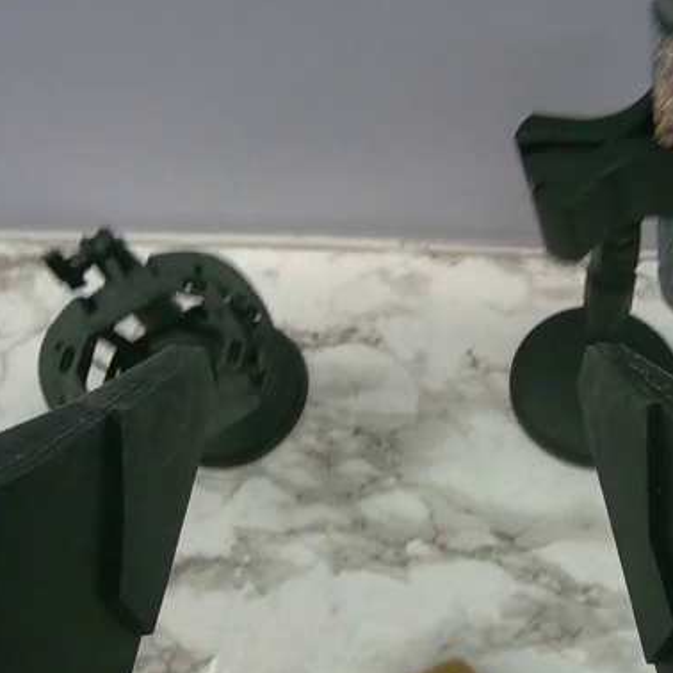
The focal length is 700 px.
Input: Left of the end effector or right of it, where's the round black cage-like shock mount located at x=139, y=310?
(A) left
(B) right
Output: A
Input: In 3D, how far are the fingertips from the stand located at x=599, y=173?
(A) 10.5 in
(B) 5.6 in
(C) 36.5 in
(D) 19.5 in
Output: B
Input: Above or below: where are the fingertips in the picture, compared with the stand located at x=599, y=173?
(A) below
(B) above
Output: A
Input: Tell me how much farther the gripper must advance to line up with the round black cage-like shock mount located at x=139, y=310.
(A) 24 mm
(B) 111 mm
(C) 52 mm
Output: B
